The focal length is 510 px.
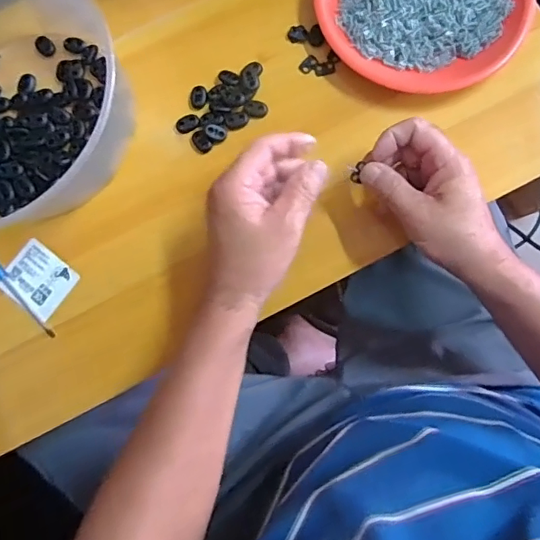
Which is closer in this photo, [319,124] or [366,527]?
[366,527]

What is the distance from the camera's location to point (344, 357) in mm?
573

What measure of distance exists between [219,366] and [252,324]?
0.112 feet

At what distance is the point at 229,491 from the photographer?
50.5 centimetres

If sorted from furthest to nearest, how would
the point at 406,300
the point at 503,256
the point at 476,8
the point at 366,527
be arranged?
the point at 406,300, the point at 476,8, the point at 503,256, the point at 366,527

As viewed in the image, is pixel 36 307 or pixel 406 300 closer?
pixel 36 307

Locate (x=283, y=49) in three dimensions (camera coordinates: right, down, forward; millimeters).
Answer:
(13, -208, 451)

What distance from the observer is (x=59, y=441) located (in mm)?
560

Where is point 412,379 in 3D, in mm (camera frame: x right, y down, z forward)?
(144, 102, 521)

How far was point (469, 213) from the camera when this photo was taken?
356 mm

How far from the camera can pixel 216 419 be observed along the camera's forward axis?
38.8 centimetres

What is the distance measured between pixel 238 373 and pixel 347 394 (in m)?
0.172

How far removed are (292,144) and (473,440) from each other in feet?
0.783

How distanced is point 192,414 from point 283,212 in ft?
0.469

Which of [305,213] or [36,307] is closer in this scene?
[305,213]

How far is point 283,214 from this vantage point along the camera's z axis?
35.9cm

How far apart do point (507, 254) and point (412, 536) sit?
0.189 metres

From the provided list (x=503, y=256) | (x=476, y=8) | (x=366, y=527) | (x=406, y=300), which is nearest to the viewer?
(x=366, y=527)

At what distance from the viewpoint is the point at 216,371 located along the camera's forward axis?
37.2 cm

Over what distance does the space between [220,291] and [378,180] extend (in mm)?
141

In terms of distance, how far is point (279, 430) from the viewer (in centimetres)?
53.6

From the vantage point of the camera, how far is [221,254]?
36.8cm

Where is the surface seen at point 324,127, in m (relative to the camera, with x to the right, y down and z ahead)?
(0.051, -0.132, 0.449)
